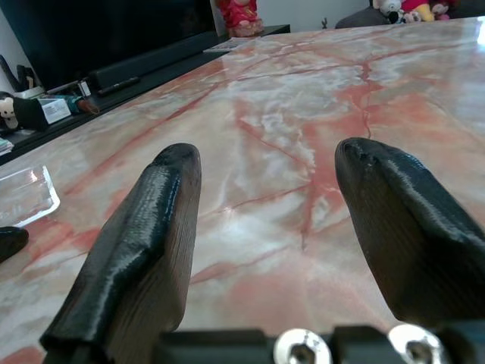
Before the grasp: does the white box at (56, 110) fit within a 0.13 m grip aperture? Yes.
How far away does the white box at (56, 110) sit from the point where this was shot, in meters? 1.000
